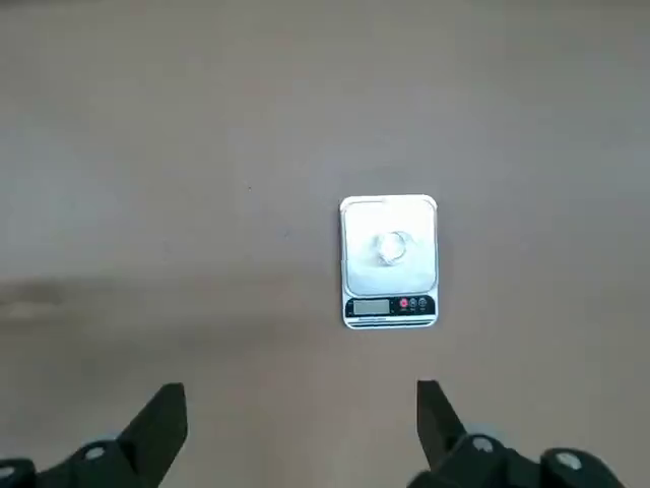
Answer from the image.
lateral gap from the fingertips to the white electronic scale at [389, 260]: Right 10.1 centimetres
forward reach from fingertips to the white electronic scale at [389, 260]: 43.4 centimetres
